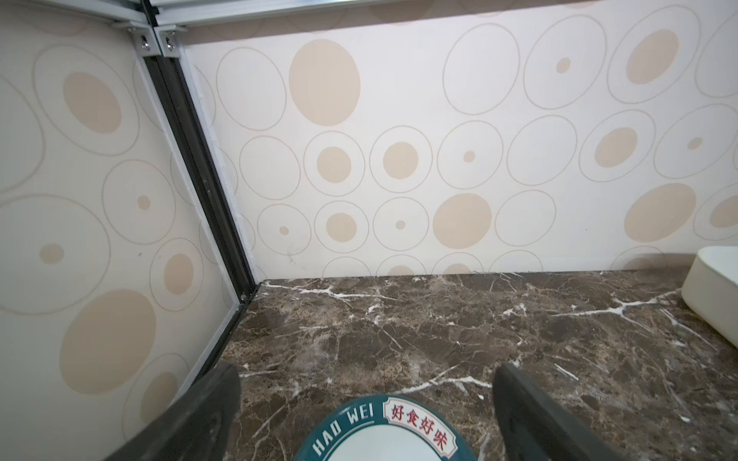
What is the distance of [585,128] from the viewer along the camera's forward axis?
39.6 cm

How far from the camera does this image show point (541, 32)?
0.34 m

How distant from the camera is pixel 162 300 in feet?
1.21

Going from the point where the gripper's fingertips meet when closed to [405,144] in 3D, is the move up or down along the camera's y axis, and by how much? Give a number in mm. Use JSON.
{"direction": "up", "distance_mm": 181}

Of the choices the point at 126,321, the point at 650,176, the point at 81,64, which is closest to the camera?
the point at 81,64

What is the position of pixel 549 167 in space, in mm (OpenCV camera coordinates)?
(304, -98, 427)

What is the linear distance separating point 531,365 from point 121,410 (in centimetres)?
50.9

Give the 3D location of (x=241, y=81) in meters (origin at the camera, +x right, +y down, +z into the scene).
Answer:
(-0.185, -0.207, 0.384)

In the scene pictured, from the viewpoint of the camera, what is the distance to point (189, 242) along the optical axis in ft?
1.38

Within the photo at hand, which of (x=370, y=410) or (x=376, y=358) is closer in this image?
(x=370, y=410)

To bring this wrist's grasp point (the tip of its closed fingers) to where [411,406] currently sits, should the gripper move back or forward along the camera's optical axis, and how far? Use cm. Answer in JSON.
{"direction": "forward", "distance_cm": 18.2}

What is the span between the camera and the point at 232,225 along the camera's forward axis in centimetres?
48.3

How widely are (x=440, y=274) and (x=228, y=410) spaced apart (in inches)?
17.94

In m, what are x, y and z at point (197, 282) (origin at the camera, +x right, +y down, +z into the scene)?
(-0.284, 0.082, 0.436)

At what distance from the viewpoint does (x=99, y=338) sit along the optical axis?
0.28 m

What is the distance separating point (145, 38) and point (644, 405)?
2.388ft

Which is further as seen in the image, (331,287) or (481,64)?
(331,287)

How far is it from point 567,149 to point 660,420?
0.34m

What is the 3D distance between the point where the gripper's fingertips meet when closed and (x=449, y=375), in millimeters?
293

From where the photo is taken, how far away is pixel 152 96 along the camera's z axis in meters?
0.36

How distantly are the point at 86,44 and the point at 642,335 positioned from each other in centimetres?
76.9

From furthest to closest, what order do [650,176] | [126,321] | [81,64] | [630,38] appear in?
[650,176] > [630,38] > [126,321] > [81,64]

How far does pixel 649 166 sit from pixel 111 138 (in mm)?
766

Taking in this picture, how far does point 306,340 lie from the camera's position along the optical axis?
39.7cm

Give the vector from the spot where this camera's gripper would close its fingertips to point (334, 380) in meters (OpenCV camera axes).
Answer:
(-0.041, 0.135, 0.248)

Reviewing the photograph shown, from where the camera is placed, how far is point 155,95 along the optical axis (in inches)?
14.22

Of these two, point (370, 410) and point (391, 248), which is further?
point (391, 248)
